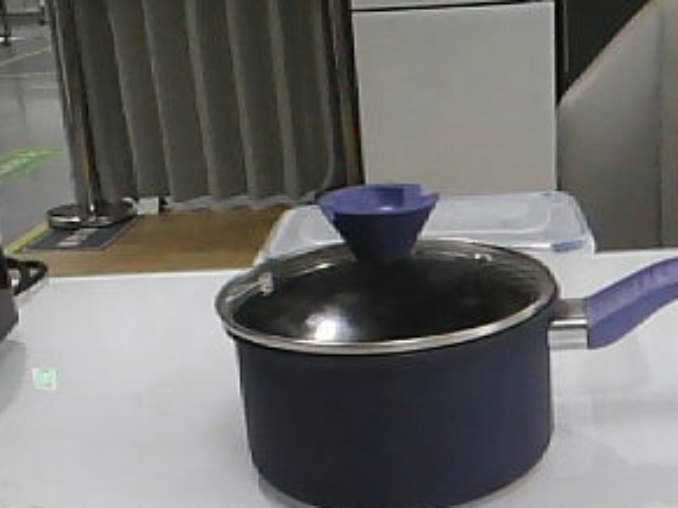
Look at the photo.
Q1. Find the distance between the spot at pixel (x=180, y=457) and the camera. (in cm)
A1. ~62.3 centimetres

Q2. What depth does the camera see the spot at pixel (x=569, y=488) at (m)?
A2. ~0.549 metres

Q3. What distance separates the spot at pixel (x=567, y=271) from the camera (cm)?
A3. ~84.3 centimetres

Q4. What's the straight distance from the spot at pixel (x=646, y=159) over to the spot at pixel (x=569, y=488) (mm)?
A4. ~1088 millimetres

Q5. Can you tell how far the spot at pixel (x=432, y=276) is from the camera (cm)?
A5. ~57.9 centimetres

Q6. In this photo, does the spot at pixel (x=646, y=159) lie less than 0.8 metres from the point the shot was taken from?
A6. no

